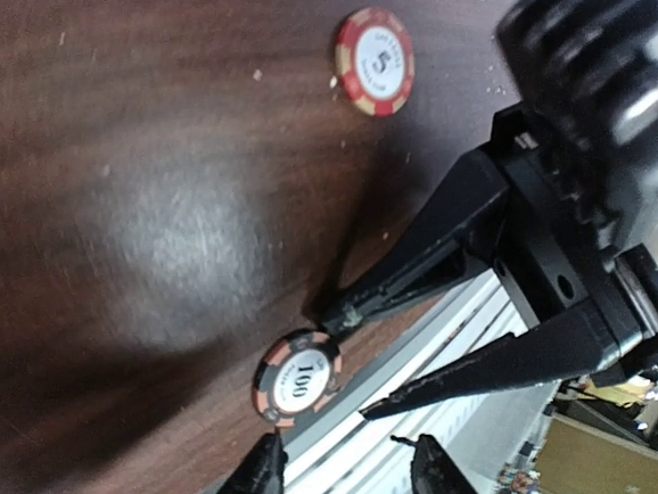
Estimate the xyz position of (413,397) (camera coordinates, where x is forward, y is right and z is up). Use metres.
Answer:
(0.107, 0.025, -0.045)

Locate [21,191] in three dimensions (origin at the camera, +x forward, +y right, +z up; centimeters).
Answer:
(6.4, -6.7, 1.2)

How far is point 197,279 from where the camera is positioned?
0.331 feet

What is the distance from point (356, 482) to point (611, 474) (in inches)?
107.95

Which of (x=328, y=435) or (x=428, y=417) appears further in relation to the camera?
(x=428, y=417)

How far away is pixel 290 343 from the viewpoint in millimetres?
129

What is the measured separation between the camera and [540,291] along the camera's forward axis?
0.132 m

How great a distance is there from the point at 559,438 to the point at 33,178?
2.983m

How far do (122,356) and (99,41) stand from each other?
0.078 meters

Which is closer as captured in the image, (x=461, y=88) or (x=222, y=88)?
(x=222, y=88)

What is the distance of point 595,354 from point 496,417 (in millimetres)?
341

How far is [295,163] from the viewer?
0.115m

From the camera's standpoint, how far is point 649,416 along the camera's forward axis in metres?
2.505

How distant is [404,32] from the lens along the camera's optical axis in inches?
5.11

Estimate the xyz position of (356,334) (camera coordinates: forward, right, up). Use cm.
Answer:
(15.6, 1.1, -3.6)

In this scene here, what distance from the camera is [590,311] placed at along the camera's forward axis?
8.5 centimetres

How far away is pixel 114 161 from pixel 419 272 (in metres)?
0.095

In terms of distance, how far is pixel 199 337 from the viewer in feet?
0.346

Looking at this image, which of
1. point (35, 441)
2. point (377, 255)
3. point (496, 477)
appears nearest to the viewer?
point (35, 441)

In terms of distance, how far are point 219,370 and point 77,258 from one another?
56 millimetres

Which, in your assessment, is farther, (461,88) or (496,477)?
(496,477)

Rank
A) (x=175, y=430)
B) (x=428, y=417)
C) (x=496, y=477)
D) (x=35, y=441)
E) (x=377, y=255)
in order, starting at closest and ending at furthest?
(x=35, y=441) < (x=175, y=430) < (x=377, y=255) < (x=428, y=417) < (x=496, y=477)

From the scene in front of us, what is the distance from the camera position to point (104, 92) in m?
0.072
